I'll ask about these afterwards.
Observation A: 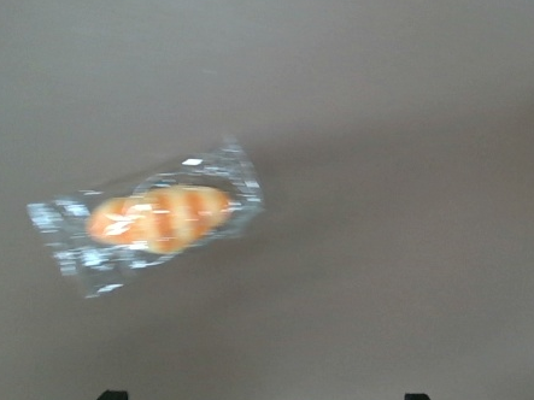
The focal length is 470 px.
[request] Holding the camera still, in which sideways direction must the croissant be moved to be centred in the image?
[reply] right
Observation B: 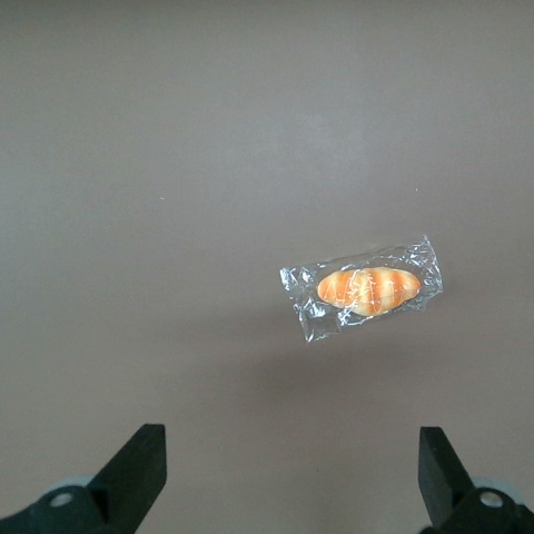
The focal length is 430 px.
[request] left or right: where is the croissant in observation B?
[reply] right
